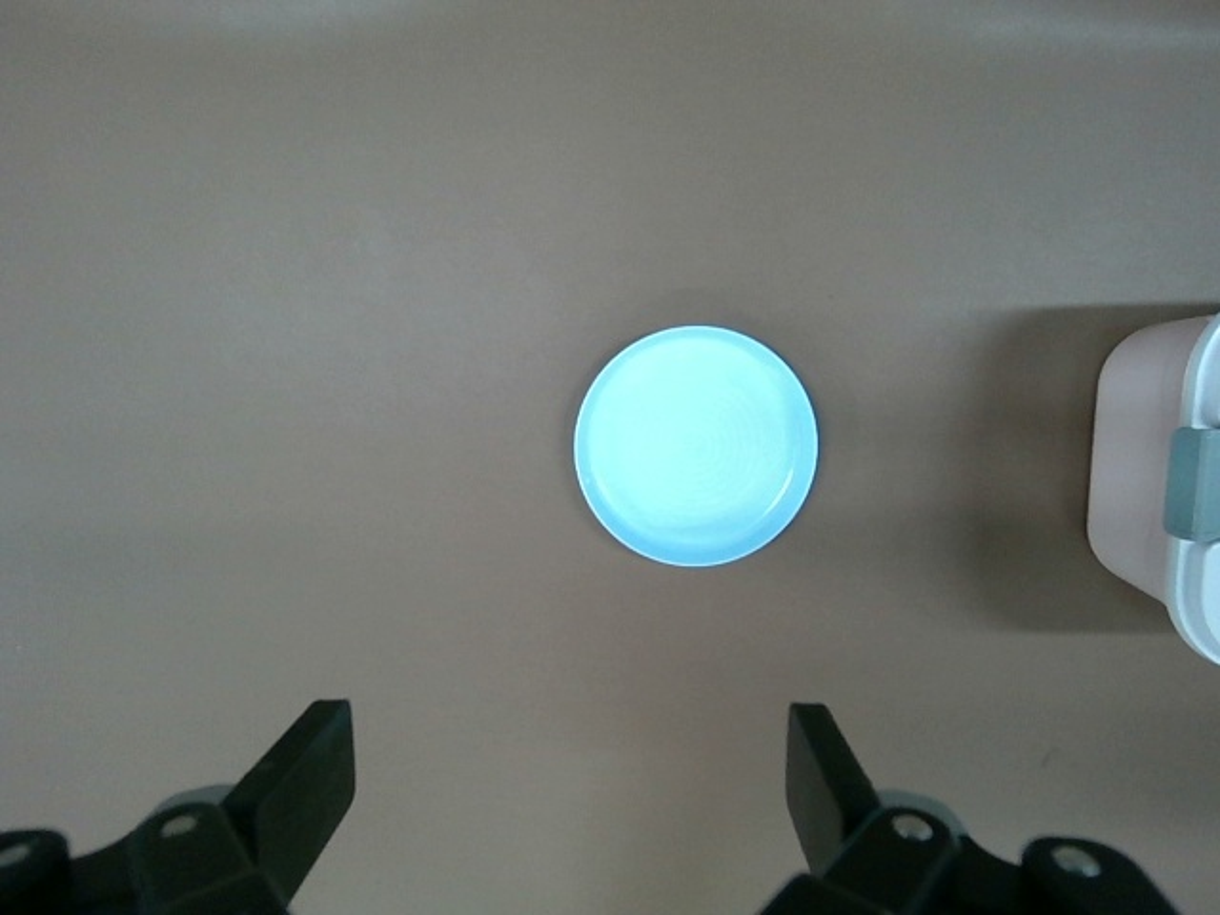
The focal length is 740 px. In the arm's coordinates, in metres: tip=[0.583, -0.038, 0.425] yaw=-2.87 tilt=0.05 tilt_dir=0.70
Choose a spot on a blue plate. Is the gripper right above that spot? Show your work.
Blue plate: pixel (696, 427)
Going straight down, the gripper lands at: (627, 486)
Offset right in the picture ≈ 0.055 m
Offset up in the picture ≈ 0.045 m
Picture right, in the arm's axes = (cos(yaw), sin(yaw)) = (cos(-2.87), sin(-2.87)) = (-0.963, -0.268)
Picture up, in the arm's axes = (-sin(yaw), cos(yaw)) = (0.268, -0.963)
Move = offset right · picture right + offset up · picture up = 0.055 · (-0.963, -0.268) + 0.045 · (0.268, -0.963) = (-0.041, -0.058) m
Target = tip + move = (0.583, -0.038) + (-0.041, -0.058) = (0.542, -0.096) m
Length of the move = √((-0.041)² + (-0.058)²) = 0.071 m
Lined up (within 0.02 m)? 0.071 ≥ 0.02, so no
